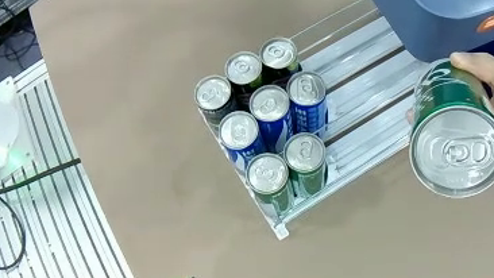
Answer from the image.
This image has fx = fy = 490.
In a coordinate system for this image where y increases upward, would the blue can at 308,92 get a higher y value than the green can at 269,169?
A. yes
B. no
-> A
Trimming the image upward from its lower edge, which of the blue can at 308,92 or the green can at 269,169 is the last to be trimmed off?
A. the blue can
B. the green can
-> A
